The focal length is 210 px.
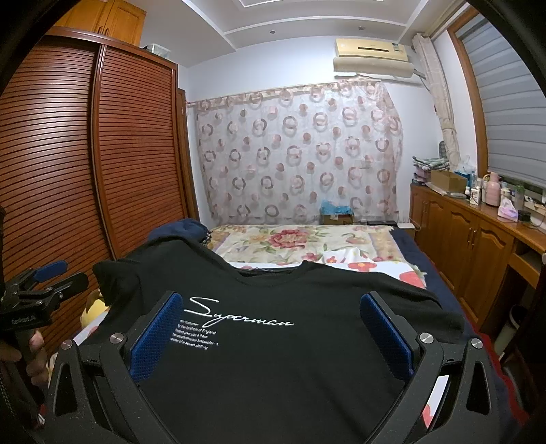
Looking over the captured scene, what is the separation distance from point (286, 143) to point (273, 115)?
33.8 cm

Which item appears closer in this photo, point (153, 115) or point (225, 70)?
point (153, 115)

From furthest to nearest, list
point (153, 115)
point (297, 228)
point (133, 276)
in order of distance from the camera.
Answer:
point (297, 228), point (153, 115), point (133, 276)

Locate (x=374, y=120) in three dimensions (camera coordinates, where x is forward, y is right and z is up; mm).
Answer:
(1717, 1028, 1124)

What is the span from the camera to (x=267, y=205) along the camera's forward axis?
2282 millimetres

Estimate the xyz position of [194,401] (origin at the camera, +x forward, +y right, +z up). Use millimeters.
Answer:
(185, -95, -208)

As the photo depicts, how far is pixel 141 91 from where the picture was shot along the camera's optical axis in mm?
851

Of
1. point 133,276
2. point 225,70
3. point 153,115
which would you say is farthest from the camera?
point 225,70

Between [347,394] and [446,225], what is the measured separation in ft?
5.520

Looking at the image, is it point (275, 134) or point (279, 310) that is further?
point (275, 134)

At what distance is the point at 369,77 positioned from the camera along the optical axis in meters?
1.550

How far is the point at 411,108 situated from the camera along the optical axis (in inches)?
61.35

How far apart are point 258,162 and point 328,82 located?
1.151 metres

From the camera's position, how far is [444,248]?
1.267 metres

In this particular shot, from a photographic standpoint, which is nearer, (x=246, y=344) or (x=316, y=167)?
(x=246, y=344)

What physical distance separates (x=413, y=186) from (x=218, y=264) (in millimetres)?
2152

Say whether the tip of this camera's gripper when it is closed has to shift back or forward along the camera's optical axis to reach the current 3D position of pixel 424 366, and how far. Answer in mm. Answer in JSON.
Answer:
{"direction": "back", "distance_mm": 83}

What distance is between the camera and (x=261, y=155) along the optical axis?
83.04 inches

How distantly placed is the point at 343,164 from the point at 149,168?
1.744m

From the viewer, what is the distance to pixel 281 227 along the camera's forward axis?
62.97 inches

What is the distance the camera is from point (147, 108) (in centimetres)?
94.1

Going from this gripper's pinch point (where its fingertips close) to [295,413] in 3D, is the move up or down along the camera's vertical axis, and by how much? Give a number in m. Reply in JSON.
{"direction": "down", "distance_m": 0.159}

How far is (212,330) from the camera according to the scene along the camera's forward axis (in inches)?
12.11

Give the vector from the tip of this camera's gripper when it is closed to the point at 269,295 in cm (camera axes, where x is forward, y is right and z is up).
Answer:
(26.1, -0.7, -8.3)

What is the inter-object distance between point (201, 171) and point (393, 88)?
92.71 inches

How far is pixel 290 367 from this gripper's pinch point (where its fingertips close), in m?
0.173

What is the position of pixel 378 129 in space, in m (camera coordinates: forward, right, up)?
(1.736, 1.069, 1.039)
